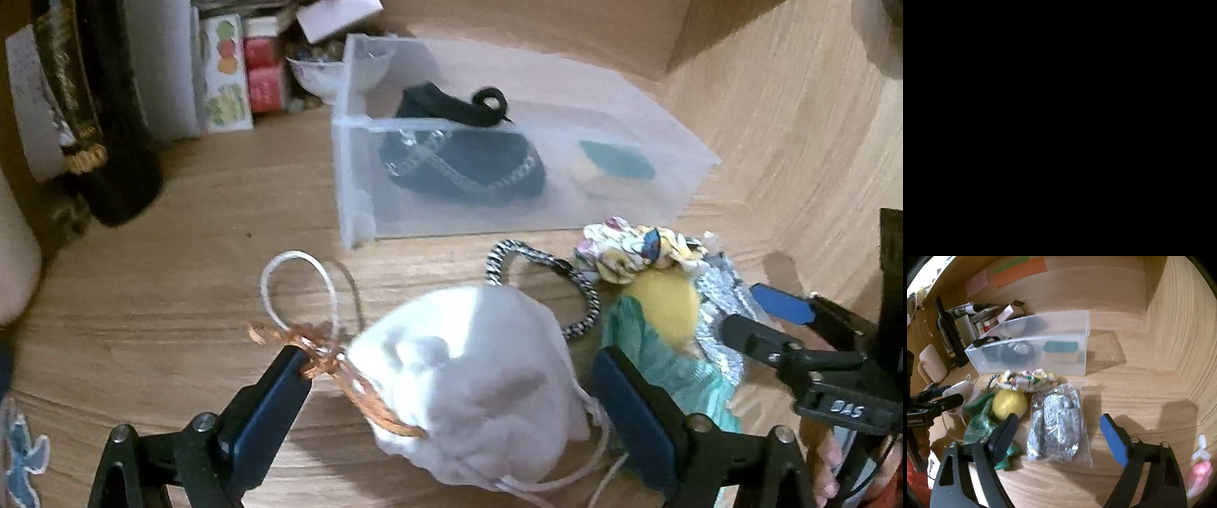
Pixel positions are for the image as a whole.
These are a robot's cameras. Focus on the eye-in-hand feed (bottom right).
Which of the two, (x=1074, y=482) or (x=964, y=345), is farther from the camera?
(x=964, y=345)

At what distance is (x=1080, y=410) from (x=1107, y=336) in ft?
0.80

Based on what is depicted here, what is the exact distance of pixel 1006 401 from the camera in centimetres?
12.8

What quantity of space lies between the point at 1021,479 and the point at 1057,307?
0.44m

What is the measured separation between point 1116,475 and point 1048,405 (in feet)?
0.35

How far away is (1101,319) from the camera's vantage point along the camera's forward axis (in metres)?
0.34

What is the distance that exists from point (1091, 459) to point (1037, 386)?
105mm

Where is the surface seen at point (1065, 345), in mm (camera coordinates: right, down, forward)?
(9, -52, 154)

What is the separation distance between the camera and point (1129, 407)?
136 mm

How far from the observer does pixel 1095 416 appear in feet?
0.45

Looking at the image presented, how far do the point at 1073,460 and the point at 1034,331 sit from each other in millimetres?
311

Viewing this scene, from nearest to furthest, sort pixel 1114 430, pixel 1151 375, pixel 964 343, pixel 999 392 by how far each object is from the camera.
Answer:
1. pixel 1114 430
2. pixel 999 392
3. pixel 1151 375
4. pixel 964 343

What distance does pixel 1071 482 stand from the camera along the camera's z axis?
0.09 metres

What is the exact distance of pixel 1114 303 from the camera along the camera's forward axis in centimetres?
28.5

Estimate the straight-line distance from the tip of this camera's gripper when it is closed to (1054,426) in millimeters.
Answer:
18

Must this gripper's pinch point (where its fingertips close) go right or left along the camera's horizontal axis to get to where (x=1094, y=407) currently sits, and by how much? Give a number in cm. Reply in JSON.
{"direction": "right", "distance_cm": 4.5}

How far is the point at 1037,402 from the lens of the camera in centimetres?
14.3

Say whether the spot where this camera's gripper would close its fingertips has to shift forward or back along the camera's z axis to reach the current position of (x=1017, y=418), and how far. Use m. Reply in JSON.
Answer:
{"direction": "back", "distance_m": 0.024}

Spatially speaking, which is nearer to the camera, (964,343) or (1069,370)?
(1069,370)

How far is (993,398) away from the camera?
5.85 inches

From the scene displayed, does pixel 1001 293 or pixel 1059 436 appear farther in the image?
pixel 1001 293

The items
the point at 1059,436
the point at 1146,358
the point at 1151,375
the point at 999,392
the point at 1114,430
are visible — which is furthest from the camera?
the point at 1146,358

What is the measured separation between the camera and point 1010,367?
214 millimetres

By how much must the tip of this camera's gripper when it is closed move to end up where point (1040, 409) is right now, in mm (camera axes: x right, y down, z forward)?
(-22, -8, 5)

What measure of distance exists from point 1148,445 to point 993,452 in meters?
0.10

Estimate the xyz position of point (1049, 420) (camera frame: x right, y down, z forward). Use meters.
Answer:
(-0.011, 0.038, 0.120)

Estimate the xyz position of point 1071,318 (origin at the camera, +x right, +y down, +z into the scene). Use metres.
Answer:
(0.031, -0.159, 0.258)
